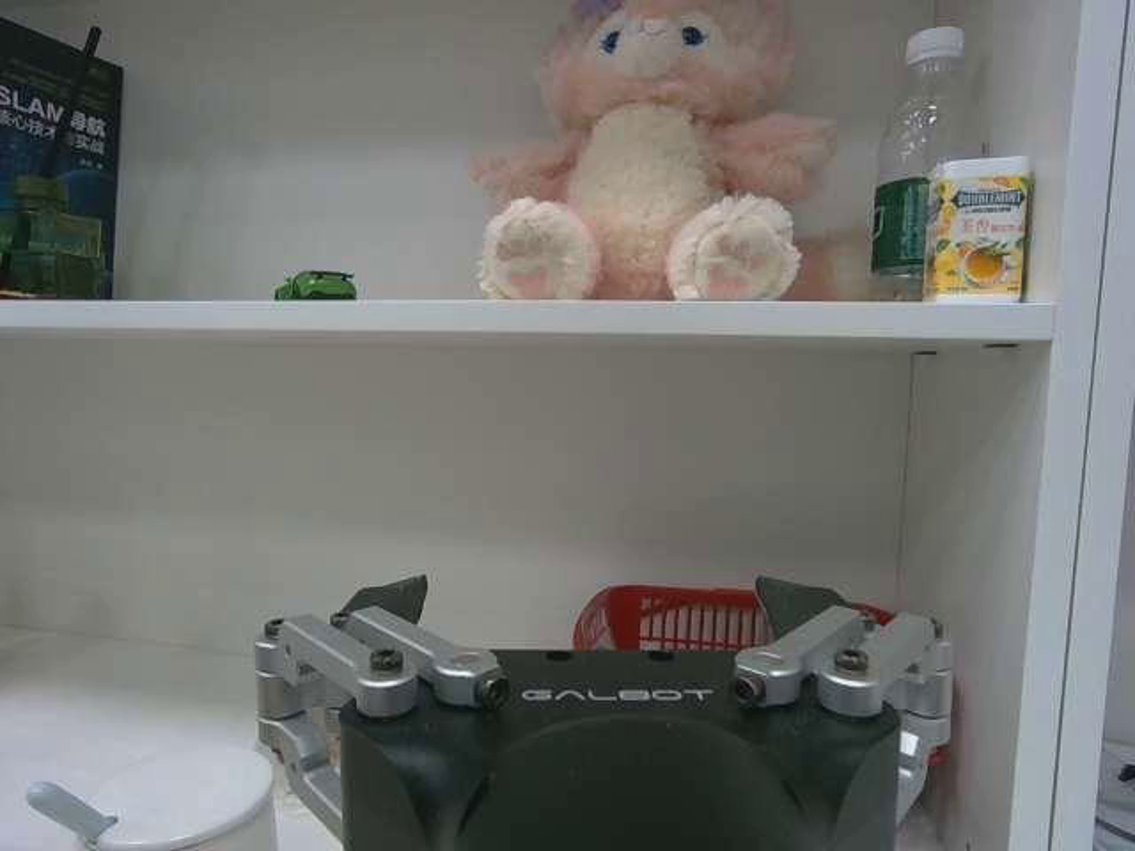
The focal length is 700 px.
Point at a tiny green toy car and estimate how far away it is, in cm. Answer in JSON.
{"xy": [309, 284], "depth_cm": 44.9}
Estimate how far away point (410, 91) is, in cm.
64.0
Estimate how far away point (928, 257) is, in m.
0.398
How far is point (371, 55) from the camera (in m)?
0.645
